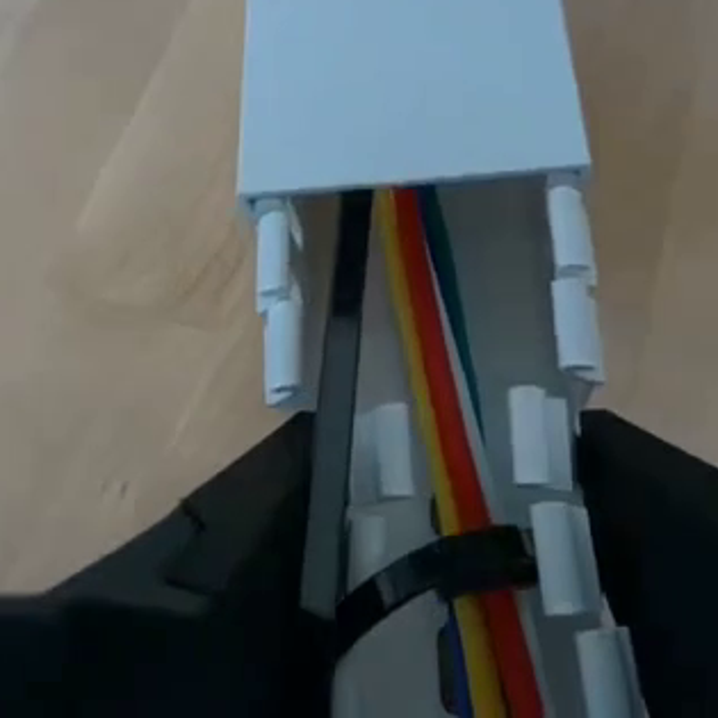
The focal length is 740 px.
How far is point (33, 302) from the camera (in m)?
0.16
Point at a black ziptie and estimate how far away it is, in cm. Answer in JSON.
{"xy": [436, 566], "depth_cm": 8.7}
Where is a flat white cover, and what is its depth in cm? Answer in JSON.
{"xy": [413, 35], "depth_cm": 10.1}
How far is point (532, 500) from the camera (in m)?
0.09
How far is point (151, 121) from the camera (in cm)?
17.5
